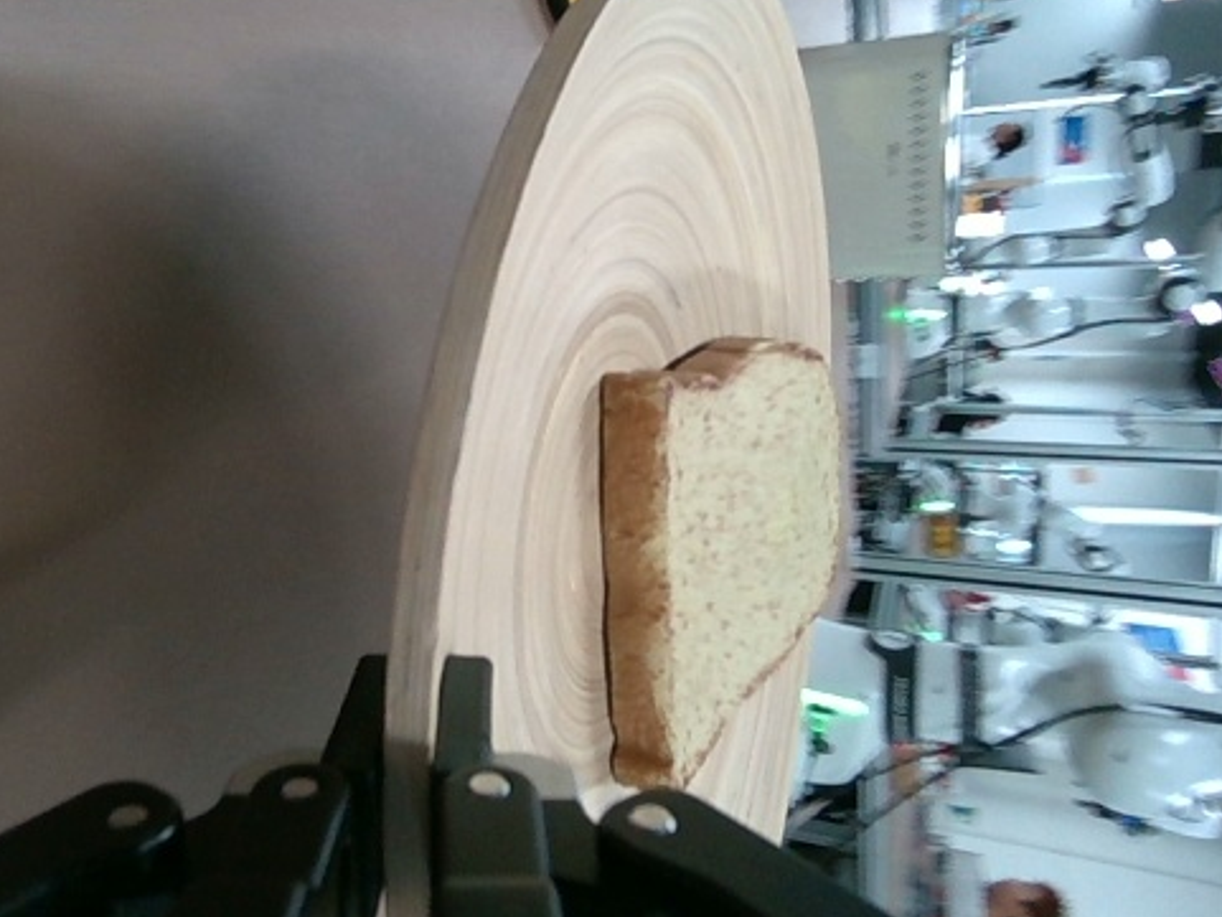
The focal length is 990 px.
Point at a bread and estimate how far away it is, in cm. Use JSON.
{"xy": [722, 509], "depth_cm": 28.5}
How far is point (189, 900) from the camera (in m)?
0.090
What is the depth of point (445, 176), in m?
0.412
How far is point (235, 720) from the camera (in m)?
0.298
